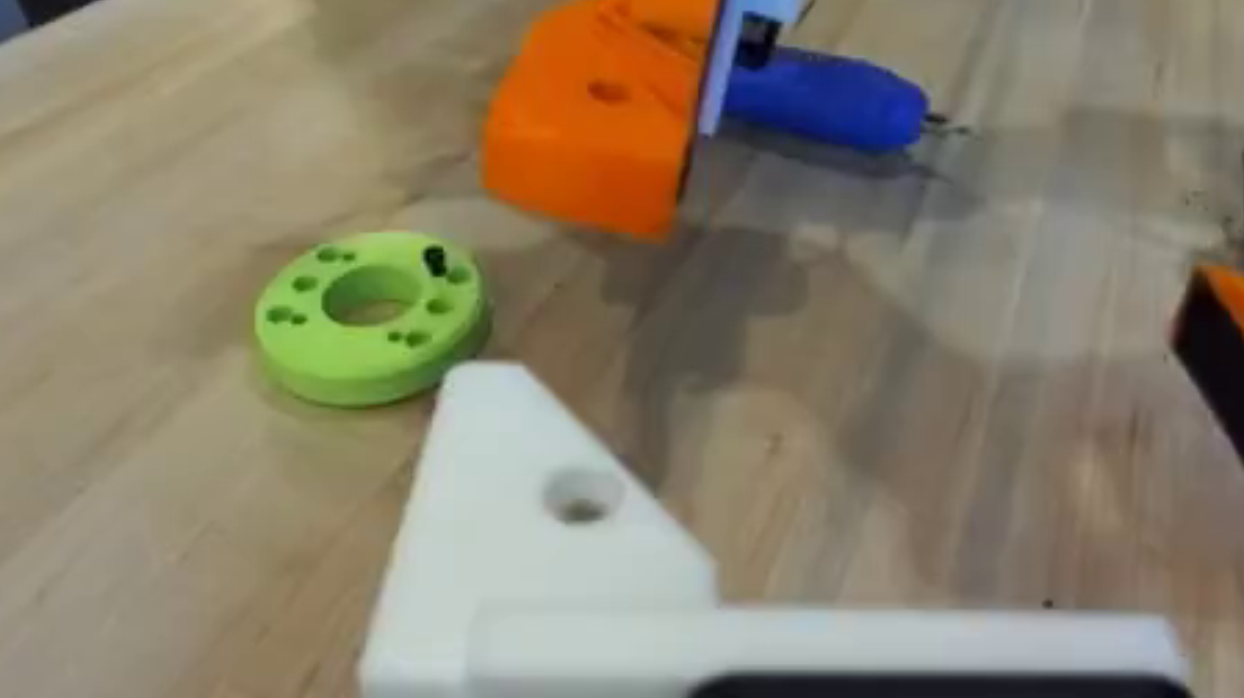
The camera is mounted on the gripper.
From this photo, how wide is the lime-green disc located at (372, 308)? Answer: My estimate is 87 mm.
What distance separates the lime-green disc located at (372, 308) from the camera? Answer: 422 mm from the camera.
